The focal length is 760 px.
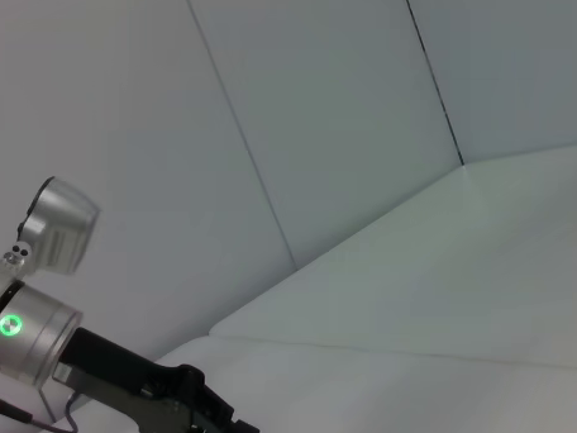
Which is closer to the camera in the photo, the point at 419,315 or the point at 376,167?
the point at 419,315

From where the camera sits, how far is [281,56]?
1.16 metres

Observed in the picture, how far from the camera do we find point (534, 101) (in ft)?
3.91

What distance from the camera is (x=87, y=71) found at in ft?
3.19

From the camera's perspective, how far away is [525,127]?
122.3 centimetres

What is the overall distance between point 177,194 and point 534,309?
530 millimetres

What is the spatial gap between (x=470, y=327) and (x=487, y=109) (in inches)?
26.06

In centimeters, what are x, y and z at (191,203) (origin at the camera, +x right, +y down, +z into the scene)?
(-13.1, -1.8, 105.0)

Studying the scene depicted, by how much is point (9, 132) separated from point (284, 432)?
0.50 meters

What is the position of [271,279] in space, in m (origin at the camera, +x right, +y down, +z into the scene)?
(-0.025, 0.091, 1.120)

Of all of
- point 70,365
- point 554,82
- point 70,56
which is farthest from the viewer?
point 554,82

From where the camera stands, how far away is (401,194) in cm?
127.8

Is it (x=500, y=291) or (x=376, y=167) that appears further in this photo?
(x=376, y=167)

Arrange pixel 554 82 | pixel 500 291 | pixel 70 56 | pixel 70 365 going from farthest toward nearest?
pixel 554 82 > pixel 70 56 > pixel 500 291 > pixel 70 365

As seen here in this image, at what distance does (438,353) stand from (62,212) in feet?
1.10

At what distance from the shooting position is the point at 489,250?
0.87m

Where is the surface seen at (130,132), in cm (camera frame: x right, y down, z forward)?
(-20.2, -10.9, 100.3)

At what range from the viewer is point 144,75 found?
1.02 m

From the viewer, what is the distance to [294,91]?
3.820ft

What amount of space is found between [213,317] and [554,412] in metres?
0.61

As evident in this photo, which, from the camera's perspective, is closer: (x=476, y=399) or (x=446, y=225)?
(x=476, y=399)

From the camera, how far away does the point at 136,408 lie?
54.1cm

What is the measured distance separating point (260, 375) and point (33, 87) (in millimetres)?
439
